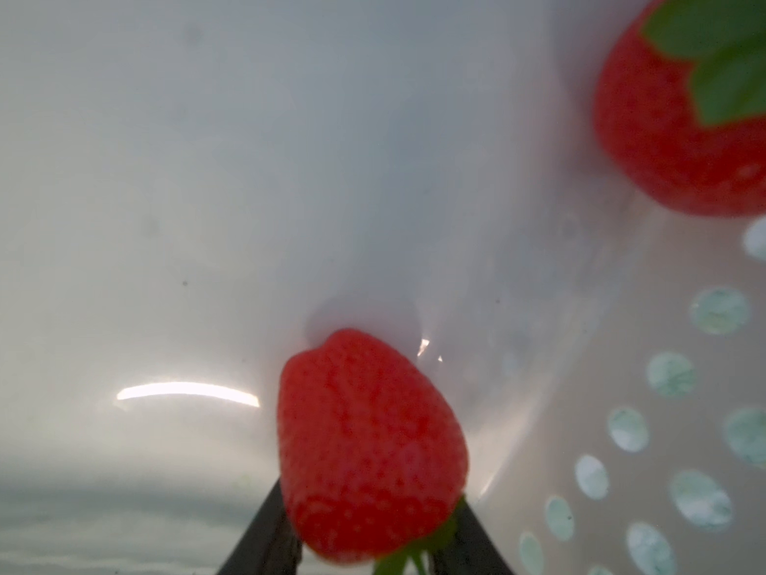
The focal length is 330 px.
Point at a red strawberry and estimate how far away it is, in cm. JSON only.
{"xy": [342, 468], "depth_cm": 6.0}
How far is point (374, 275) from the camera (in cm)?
7.4
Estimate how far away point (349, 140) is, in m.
0.06
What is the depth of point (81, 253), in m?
0.07
